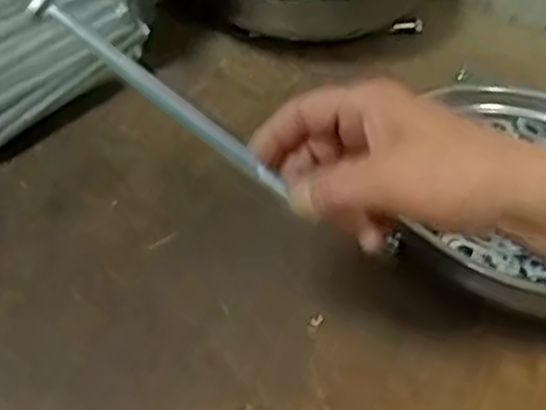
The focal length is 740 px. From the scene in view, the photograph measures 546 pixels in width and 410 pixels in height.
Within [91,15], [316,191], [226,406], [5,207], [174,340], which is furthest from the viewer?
[91,15]

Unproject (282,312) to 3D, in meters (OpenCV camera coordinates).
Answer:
(0.006, 0.067, 0.460)

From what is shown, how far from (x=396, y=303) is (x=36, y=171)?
28.2 cm

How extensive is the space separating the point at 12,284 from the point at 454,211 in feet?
0.94

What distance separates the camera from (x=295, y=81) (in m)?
0.65

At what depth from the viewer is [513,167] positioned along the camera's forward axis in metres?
0.32

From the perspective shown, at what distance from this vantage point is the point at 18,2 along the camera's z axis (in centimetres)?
55.3

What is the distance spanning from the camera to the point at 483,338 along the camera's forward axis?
1.487 ft

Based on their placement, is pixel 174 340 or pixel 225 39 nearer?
pixel 174 340

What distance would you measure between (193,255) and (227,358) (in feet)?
0.26

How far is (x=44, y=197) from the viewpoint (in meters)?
0.53

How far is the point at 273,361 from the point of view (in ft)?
1.42

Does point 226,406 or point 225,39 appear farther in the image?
point 225,39

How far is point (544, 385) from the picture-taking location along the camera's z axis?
42.6 cm

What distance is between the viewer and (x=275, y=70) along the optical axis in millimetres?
667

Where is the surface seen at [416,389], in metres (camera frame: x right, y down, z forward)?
(0.083, 0.107, 0.432)

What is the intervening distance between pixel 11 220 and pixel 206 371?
0.18 m

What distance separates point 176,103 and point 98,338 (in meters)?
0.17

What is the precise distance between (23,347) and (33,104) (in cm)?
19.5

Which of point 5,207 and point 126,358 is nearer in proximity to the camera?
point 126,358

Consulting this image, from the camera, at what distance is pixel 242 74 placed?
659 millimetres

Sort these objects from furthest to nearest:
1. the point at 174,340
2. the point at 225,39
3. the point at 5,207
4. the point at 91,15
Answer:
the point at 225,39
the point at 91,15
the point at 5,207
the point at 174,340

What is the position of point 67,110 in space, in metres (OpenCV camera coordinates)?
(-0.157, -0.072, 0.569)
